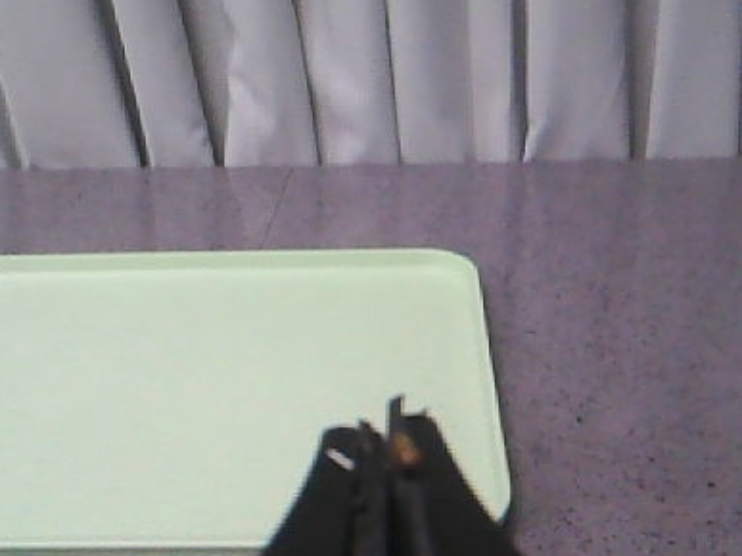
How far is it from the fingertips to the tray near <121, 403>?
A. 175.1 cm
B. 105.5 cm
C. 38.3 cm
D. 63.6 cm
C
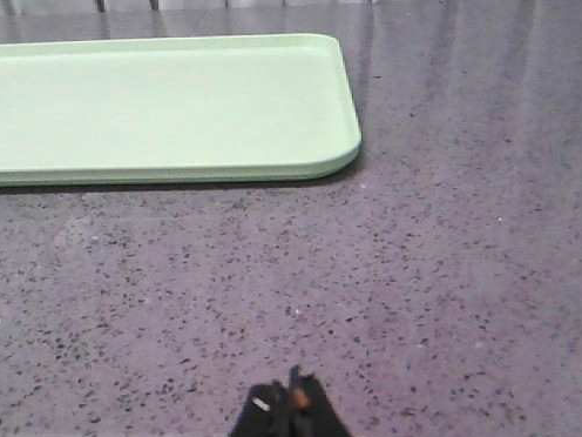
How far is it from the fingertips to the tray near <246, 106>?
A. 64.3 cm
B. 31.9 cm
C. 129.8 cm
B
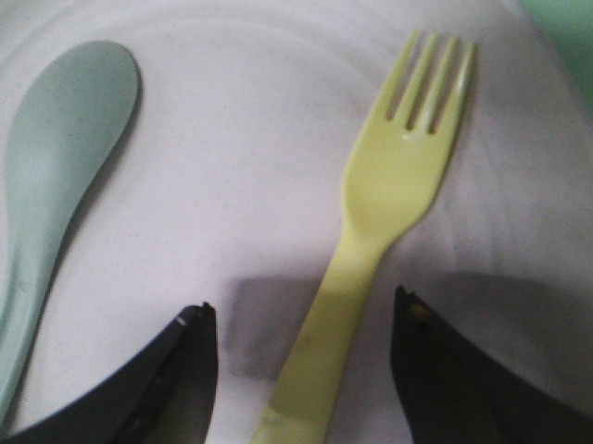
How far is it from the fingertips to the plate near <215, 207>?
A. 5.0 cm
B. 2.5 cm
A
